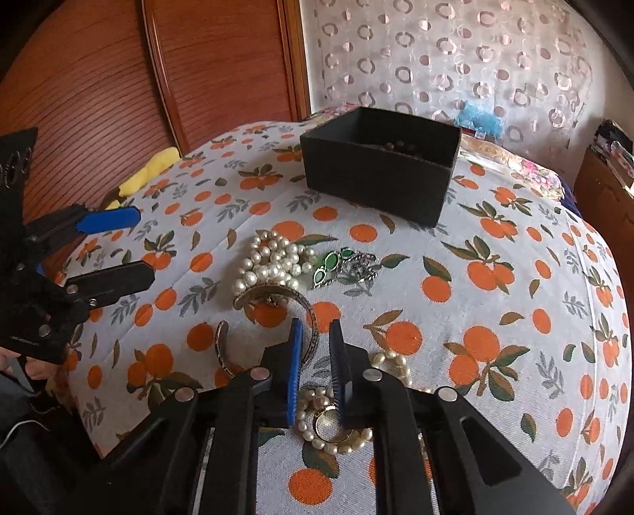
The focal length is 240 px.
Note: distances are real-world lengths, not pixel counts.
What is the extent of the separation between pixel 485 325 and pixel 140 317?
0.25m

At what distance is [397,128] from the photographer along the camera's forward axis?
240mm

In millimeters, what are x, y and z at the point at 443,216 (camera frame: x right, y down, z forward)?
(113, -45, 192)

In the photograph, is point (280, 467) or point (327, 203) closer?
point (280, 467)

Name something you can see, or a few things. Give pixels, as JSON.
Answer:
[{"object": "pearl strand", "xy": [331, 448]}]

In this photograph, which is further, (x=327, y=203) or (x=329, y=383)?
(x=327, y=203)

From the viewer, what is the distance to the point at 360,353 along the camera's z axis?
3.74 inches

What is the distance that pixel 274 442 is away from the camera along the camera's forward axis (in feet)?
0.33

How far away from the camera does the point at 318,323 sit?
141 millimetres

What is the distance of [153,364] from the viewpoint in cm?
12.8

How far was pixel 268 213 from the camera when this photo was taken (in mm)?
212

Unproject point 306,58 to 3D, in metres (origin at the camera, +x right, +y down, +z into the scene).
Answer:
(-0.081, -1.889, 1.604)

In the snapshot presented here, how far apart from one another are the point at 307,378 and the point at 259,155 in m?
0.29

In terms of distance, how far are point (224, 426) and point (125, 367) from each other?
0.14 metres

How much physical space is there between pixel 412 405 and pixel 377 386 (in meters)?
0.01

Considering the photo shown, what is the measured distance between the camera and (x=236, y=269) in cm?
17.4

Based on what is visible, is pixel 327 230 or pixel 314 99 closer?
pixel 327 230

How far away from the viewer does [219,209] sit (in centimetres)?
22.6
